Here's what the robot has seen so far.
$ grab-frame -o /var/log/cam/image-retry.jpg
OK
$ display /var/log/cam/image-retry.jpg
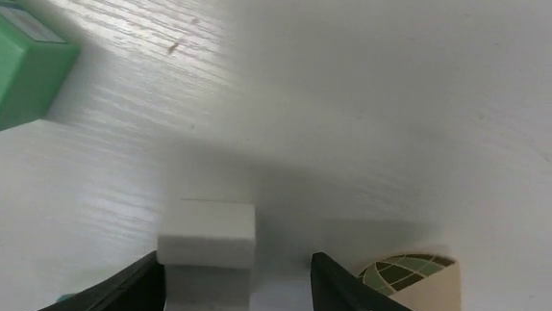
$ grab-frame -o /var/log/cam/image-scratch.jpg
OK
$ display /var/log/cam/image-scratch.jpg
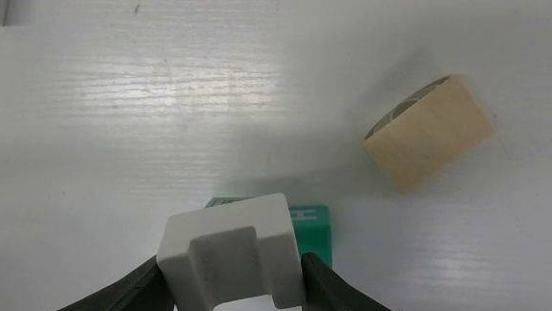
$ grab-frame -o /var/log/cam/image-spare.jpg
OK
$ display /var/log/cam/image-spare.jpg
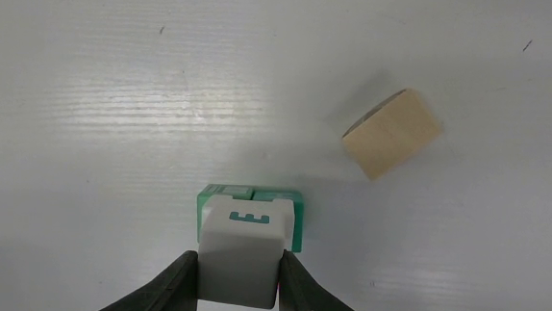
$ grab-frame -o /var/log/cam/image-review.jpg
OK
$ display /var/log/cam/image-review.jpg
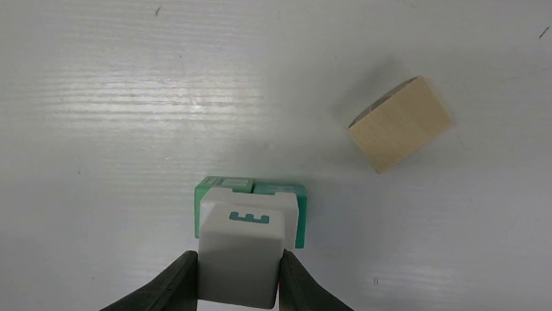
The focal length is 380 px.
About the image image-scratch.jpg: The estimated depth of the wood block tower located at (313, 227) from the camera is 0.17 metres.
